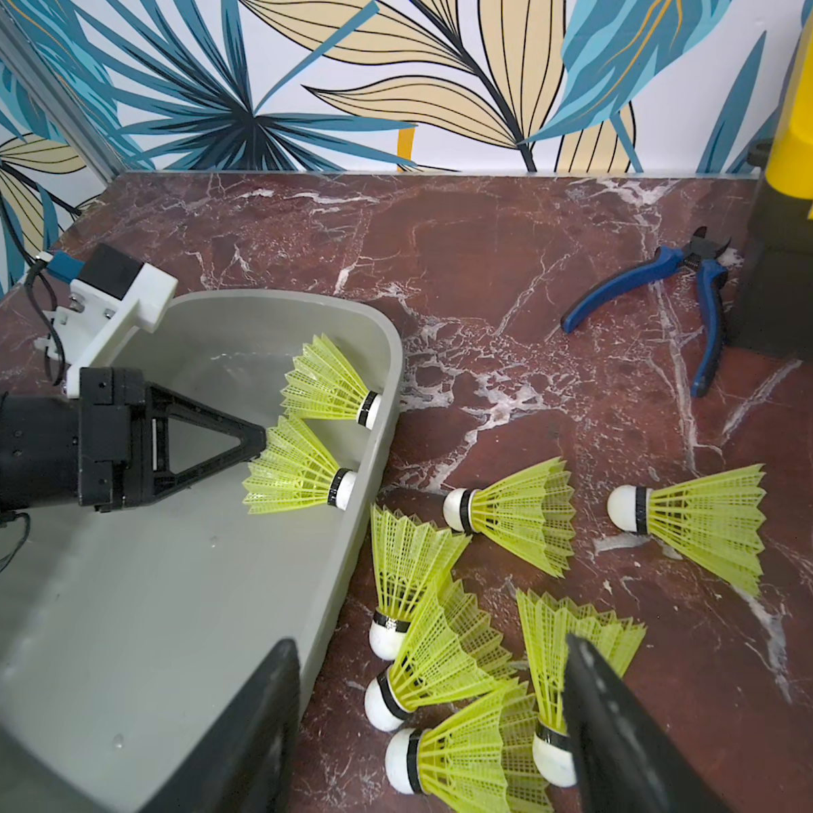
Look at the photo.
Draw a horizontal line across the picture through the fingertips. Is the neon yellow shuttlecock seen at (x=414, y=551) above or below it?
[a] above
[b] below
a
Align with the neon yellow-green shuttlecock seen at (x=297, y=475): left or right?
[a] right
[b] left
b
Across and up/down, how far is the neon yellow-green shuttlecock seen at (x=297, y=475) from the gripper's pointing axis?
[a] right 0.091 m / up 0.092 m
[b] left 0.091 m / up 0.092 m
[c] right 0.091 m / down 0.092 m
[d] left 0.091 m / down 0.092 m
d
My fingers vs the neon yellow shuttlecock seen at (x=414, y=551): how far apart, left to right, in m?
Left 0.009 m.
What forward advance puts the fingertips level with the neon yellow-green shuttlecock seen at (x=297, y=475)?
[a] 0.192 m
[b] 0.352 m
a
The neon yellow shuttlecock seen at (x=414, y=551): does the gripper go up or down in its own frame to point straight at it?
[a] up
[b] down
b
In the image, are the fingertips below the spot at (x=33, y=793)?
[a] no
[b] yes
a
